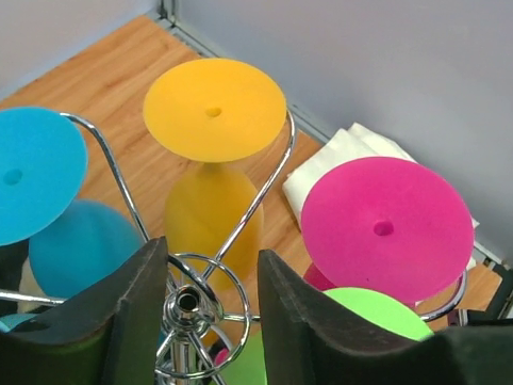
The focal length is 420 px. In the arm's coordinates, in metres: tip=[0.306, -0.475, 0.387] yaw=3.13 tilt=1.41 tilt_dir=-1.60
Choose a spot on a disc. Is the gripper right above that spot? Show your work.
Disc: pixel (10, 172)
Going straight down, the gripper lands at: (207, 281)
Offset right in the image: about -0.096 m
Offset up in the image: about 0.050 m
Image right, in the arm's axes = (cos(yaw), sin(yaw)) = (cos(3.13), sin(3.13)) = (-1.000, 0.012)
Image up, in the arm's axes = (-sin(yaw), cos(yaw)) = (-0.012, -1.000)
Move = offset right * image right + offset up * image up = -0.096 * (-1.000, 0.012) + 0.050 * (-0.012, -1.000) = (0.095, -0.051) m
Target = tip + move = (0.306, -0.475) + (0.095, -0.051) = (0.401, -0.526) m
Distance to move = sqrt(0.095^2 + (-0.051)^2) = 0.108 m
Lined up (within 0.02 m)? 0.108 >= 0.02, so no
